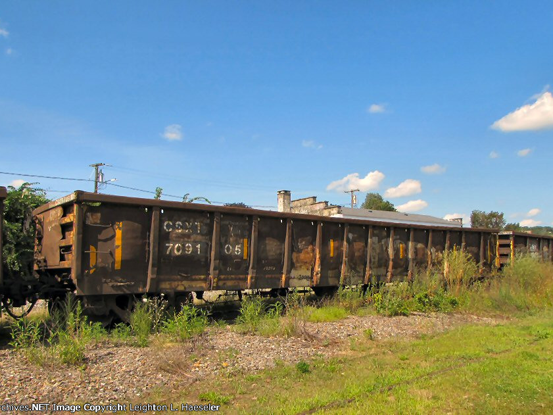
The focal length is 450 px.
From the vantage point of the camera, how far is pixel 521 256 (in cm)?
1692

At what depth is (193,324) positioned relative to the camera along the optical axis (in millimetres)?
7334

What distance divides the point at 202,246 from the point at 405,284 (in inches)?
230

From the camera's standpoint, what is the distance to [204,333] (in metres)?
7.64

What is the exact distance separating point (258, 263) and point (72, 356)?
490 cm

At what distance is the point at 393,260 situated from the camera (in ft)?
43.9

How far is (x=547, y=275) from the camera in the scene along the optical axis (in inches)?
555

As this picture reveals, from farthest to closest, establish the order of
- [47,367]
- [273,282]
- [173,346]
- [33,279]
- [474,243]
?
[474,243] > [273,282] > [33,279] > [173,346] > [47,367]

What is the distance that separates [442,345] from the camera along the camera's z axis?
7.55 metres

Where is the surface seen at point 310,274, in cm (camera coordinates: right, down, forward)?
(84, 167, 1117)

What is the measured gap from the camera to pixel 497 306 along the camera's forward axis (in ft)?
38.9

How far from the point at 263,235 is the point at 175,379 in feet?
16.5

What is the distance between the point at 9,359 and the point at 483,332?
804 centimetres

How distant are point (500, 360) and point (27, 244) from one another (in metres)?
8.43

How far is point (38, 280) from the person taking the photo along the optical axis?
813 cm

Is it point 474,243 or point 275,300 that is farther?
point 474,243

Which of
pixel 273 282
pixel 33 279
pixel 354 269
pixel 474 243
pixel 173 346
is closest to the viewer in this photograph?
pixel 173 346

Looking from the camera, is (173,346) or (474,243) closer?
(173,346)

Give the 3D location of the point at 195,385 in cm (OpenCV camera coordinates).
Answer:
(-96, 212, 539)

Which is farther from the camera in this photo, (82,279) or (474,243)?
(474,243)

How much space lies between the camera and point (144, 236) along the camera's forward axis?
8.43 m

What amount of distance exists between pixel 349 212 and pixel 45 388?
1562 inches

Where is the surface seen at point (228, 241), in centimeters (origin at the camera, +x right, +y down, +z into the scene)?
(-102, 73, 958)
